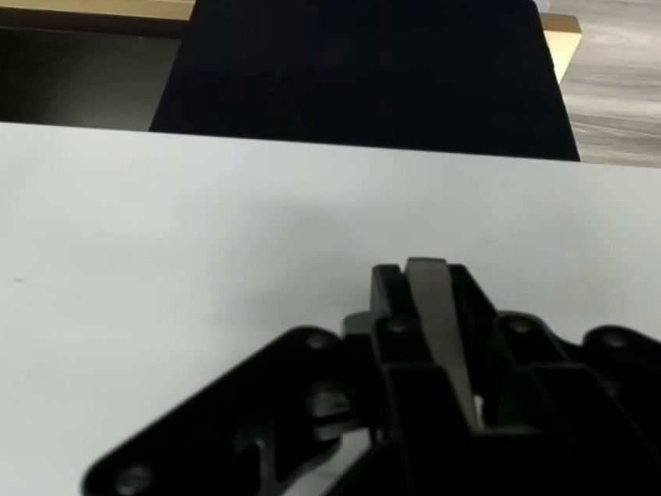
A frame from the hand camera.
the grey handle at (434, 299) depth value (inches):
6.0
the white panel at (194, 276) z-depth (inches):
7.7
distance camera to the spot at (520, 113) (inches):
18.0
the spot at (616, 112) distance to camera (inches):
72.7
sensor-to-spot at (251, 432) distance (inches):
3.8
